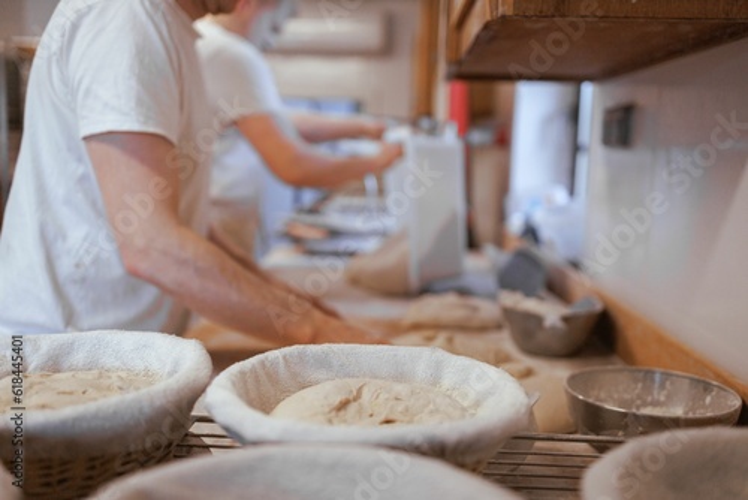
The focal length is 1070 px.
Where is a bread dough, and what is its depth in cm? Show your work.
Pixel: (370, 403)
Edges: (280, 403), (468, 412)
Size in the image = √((468 - 280)² + (412 - 403)²) = 188 px
Actual size ≈ 14.8 cm
Distance = focal length · actual size / size in the image = 1070 · 14.8 / 188 = 84.2 cm
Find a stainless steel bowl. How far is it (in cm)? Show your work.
Pixel: (647, 401)
Edges: (567, 398), (741, 404)
Size in the image = √((741 - 567)² + (404 - 398)²) = 174 px
Actual size ≈ 17.7 cm
Distance = focal length · actual size / size in the image = 1070 · 17.7 / 174 = 108.8 cm
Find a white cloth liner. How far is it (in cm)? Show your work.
Pixel: (385, 363)
Edges: (208, 386), (528, 410)
Size in the image = √((528 - 208)² + (410 - 386)²) = 321 px
Actual size ≈ 25.0 cm
Distance = focal length · actual size / size in the image = 1070 · 25.0 / 321 = 83.3 cm
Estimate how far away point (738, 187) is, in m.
1.09
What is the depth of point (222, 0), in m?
1.23
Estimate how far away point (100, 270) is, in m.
1.20
